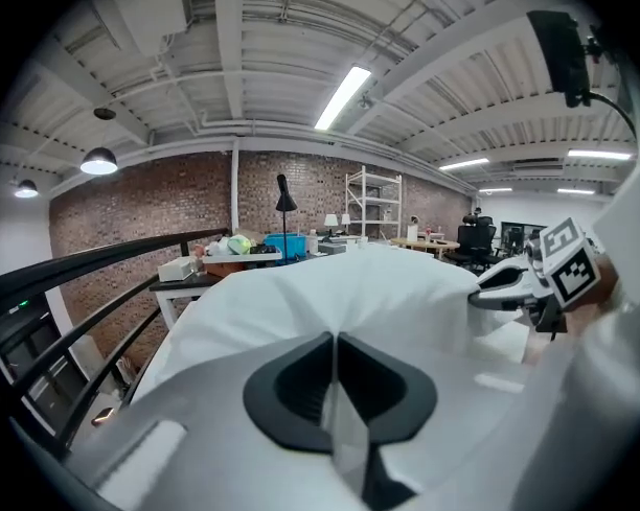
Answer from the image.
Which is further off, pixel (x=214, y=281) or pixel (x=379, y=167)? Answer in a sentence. I'd go with pixel (x=379, y=167).
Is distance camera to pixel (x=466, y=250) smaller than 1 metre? no
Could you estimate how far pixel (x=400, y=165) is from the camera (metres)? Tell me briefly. Somewhere near 3.41 metres.
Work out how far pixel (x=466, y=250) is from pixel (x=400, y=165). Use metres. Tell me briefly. Somewhere around 2.58 metres.
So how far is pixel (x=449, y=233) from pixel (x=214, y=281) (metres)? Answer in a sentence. It's about 6.36 metres.
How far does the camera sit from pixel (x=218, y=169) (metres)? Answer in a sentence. Pixel (x=218, y=169) sits about 2.33 metres away.
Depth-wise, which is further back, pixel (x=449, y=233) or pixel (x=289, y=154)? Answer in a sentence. Pixel (x=449, y=233) is further.
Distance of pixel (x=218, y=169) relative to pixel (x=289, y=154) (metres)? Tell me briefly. Close to 1.32 metres.
